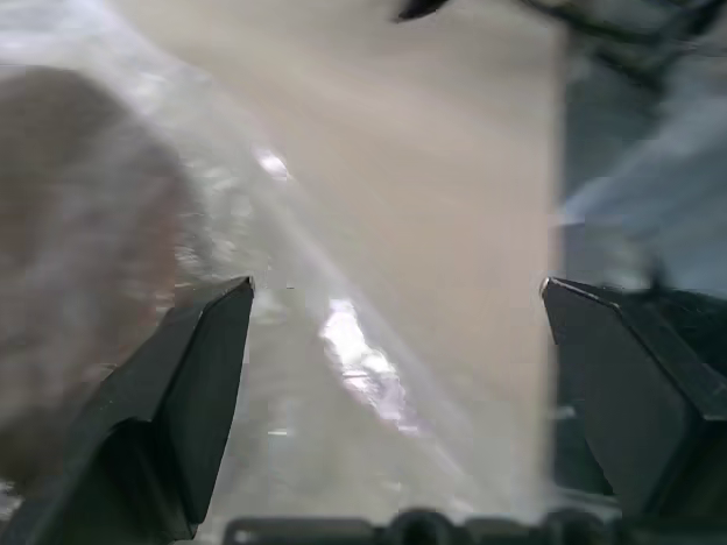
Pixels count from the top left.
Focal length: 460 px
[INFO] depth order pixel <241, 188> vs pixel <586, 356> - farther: Pixel <241, 188>.
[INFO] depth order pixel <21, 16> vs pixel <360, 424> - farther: Pixel <21, 16>.
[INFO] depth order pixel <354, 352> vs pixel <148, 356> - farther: Pixel <354, 352>.
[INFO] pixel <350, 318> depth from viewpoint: 14.5 centimeters.
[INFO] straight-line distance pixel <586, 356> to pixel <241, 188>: 11.5 centimeters.
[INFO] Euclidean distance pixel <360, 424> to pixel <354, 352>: 2.1 centimeters.
